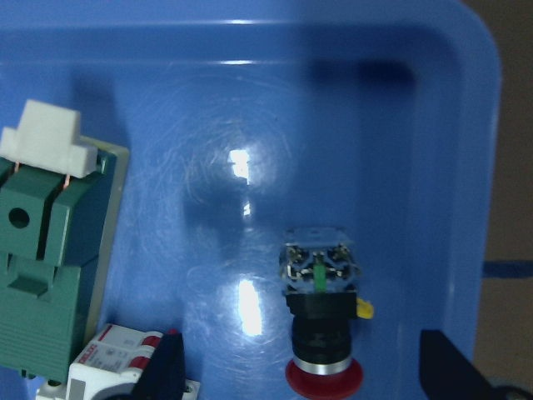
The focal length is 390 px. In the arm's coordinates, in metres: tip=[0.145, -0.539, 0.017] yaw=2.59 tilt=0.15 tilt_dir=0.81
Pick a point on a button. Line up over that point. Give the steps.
Button: pixel (304, 375)
Spot straight below the gripper: (298, 339)
Offset right in the picture: about 0.002 m
Offset up in the picture: about -0.016 m
Picture right, in the arm's axes = (cos(yaw), sin(yaw)) = (cos(2.59), sin(2.59)) = (-0.852, 0.524)
Picture up, in the arm's axes = (-sin(yaw), cos(yaw)) = (-0.524, -0.852)
Move = offset right * picture right + offset up * picture up = 0.002 * (-0.852, 0.524) + (-0.016) * (-0.524, -0.852) = (0.007, 0.015) m
New position = tip + move = (0.145, -0.539) + (0.007, 0.015) = (0.152, -0.524) m
Distance to move = sqrt(0.007^2 + 0.015^2) = 0.017 m
Lined up before the move (within 0.02 m)? 0.017 < 0.02, so yes
